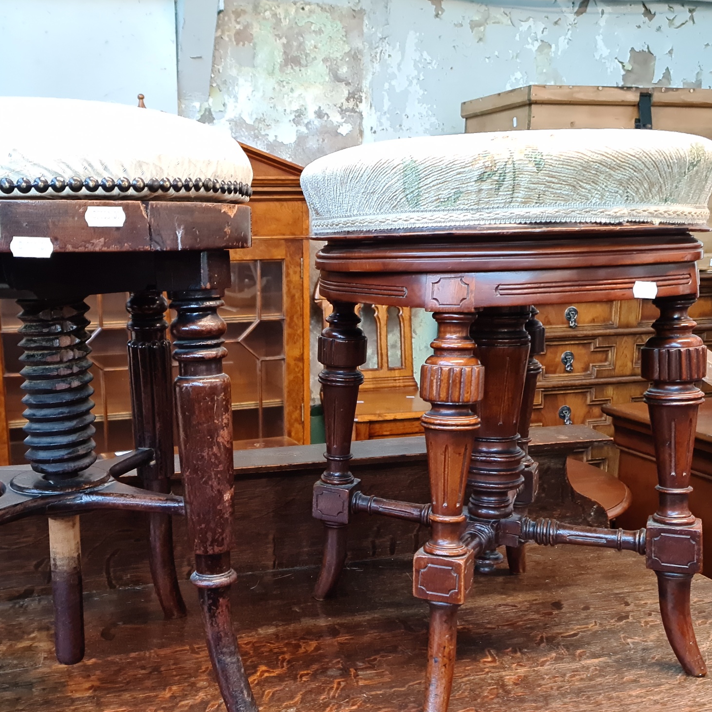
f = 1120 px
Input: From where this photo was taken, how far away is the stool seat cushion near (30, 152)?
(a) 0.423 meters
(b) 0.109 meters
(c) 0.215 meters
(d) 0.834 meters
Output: (d) 0.834 meters
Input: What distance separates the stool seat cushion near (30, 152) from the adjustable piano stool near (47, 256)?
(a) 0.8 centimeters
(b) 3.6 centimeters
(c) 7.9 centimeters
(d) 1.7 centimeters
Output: (c) 7.9 centimeters
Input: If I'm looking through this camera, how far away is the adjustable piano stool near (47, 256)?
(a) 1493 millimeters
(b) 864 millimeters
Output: (b) 864 millimeters
